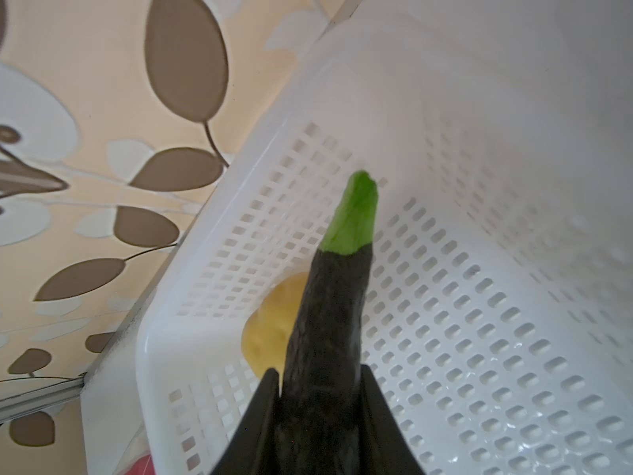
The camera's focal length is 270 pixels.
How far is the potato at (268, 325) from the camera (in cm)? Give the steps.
Real span ≈ 6.9 cm
Edge pixels: (256, 376), (280, 282)
Span in the image = √((280 - 256)² + (376 - 282)²) = 97 px
Depth = focal length × real span / span in the image = 270 × 6.9 / 97 = 19.2 cm
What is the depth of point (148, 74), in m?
0.23
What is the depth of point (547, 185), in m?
0.07
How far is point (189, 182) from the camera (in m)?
0.34
